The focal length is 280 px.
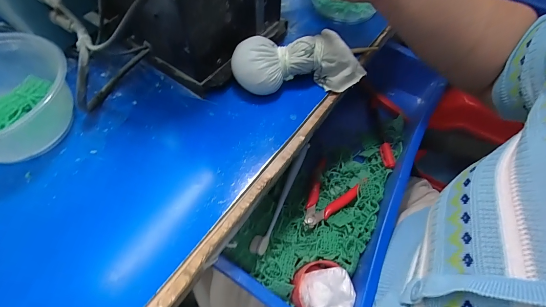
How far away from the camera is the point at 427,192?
455 mm

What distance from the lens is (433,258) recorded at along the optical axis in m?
0.21

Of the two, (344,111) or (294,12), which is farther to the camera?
(344,111)

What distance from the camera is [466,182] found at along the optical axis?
0.23m

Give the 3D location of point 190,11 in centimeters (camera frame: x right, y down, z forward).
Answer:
(-7.1, -12.3, 24.7)

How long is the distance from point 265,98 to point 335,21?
6.58 inches

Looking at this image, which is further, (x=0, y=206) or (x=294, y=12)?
(x=294, y=12)

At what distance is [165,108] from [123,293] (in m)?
0.21

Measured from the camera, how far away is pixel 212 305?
16.64 inches

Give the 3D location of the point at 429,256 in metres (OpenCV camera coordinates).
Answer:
(0.120, 0.080, 0.220)

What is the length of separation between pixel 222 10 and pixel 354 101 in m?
0.30

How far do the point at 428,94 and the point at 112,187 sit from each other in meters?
0.49

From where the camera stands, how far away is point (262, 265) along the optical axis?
34.2 centimetres

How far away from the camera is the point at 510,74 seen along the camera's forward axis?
30.5 centimetres

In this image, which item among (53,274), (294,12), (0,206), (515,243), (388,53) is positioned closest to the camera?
(515,243)

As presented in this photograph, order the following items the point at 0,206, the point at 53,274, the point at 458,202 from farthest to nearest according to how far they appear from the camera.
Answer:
the point at 53,274 > the point at 0,206 > the point at 458,202

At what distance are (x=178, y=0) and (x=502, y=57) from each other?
33.5 centimetres

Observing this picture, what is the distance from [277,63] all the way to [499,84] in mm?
251

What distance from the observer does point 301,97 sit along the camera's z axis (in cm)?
32.3

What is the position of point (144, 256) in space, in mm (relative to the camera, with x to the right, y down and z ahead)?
(-150, 120, 333)

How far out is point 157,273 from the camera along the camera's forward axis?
34.0 cm

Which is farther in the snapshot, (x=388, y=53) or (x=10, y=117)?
(x=388, y=53)

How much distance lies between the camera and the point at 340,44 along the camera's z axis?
1.009 ft
